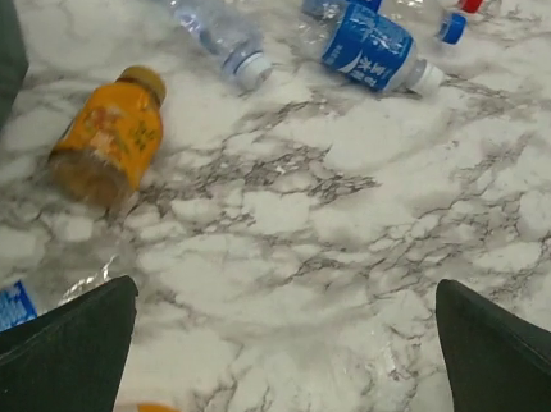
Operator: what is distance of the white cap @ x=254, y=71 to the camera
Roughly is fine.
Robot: 45 centimeters
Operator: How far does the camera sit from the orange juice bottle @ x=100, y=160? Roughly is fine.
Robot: 34 centimeters
